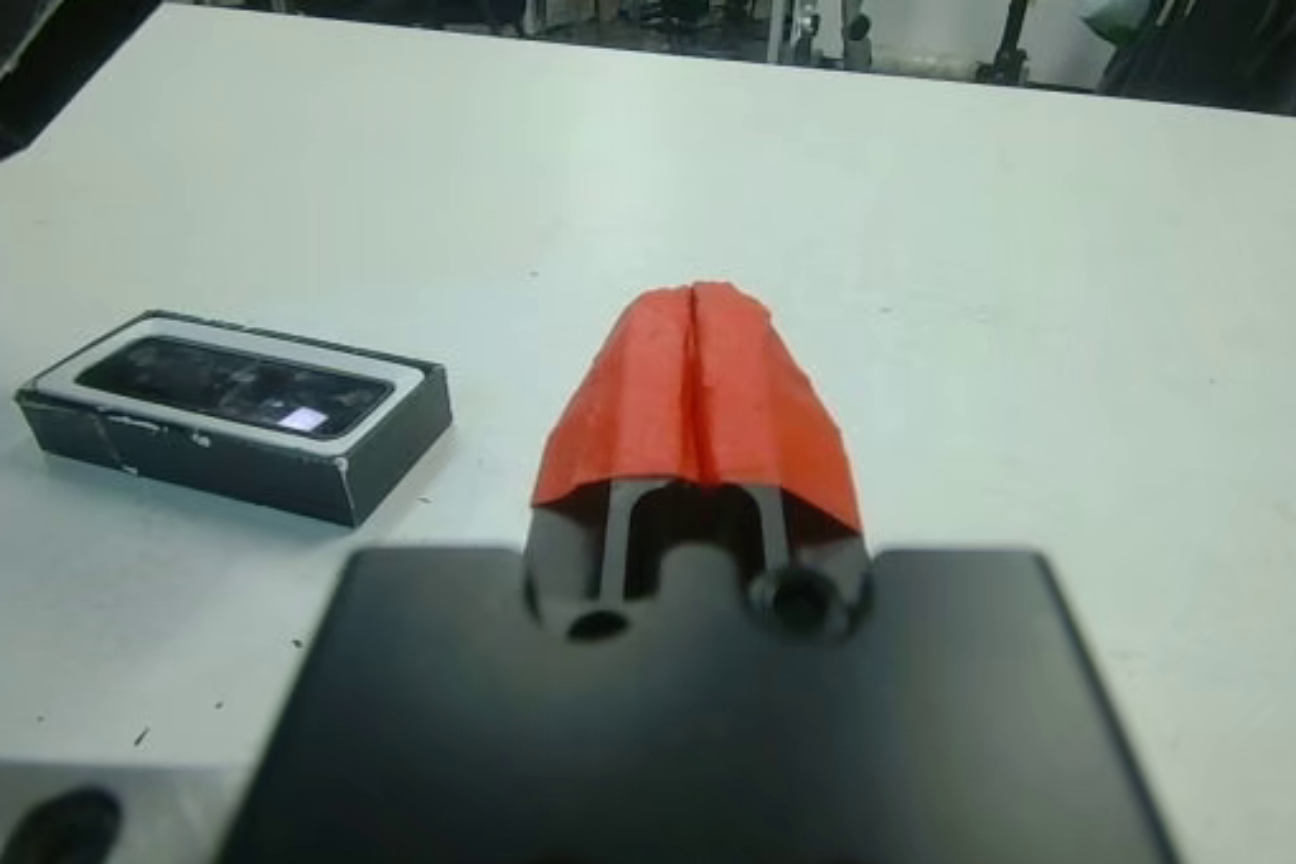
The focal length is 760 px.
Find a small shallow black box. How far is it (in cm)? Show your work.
Pixel: (217, 407)
Edge pixels: (38, 377), (425, 450)
Size in pixels = √((425 − 38)² + (450 − 377)²) = 394 px
True size ≈ 10.6 cm
Depth = focal length × true size ÷ size in pixels = 760 × 10.6 ÷ 394 = 20.4 cm
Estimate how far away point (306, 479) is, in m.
0.189
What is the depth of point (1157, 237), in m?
0.373
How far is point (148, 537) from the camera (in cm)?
19.0
